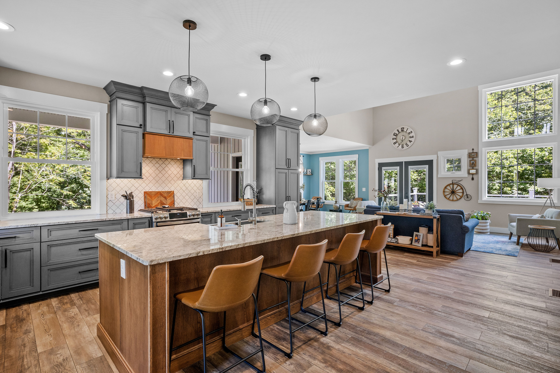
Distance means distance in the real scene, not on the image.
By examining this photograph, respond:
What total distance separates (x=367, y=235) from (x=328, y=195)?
776cm

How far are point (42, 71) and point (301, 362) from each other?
4326 mm

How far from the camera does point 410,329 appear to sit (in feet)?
8.34

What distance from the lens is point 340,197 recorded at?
1112 centimetres

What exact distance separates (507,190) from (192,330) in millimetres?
8875

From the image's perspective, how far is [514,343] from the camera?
2.32 metres

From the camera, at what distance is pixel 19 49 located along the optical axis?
295 cm

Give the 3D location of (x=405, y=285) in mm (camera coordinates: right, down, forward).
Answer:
(1602, 1273, 3648)

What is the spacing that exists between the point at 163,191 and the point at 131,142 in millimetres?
967

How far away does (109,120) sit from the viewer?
4133mm

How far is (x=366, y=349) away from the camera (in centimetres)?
224

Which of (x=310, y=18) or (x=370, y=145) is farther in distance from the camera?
(x=370, y=145)

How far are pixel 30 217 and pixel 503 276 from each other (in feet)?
21.0

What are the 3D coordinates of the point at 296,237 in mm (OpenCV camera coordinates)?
(172, 519, 2908)

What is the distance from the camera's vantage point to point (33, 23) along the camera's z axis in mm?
2473

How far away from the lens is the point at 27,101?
11.5ft

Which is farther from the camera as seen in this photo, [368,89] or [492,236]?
[492,236]

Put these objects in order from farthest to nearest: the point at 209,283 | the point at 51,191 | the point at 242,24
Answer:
the point at 51,191
the point at 242,24
the point at 209,283

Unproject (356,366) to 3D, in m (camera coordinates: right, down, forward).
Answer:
(0.54, 1.28, 2.03)

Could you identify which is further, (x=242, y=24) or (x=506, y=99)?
(x=506, y=99)

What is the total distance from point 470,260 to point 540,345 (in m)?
2.86

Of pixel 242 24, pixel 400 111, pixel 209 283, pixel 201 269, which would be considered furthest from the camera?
pixel 400 111

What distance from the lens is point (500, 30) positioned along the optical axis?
2.58m
